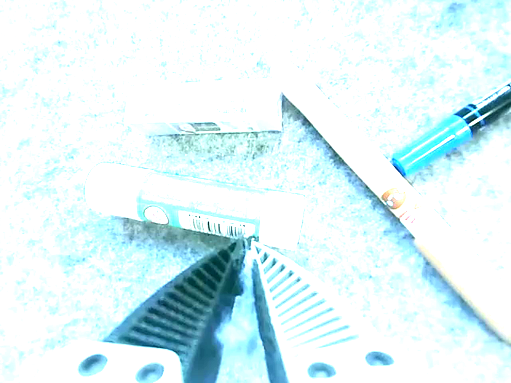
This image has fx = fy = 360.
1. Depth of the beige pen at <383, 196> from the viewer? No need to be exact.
13 cm, roughly.
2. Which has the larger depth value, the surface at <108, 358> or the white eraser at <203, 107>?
The white eraser at <203, 107>, it's more distant.
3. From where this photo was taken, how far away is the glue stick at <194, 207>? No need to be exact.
Somewhere near 13 cm.
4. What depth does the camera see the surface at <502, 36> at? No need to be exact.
The surface at <502, 36> sits about 13 cm away.
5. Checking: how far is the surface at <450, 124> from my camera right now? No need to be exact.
I'd say 13 cm.
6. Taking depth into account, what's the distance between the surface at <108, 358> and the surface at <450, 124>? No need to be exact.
Roughly 12 cm in a straight line.
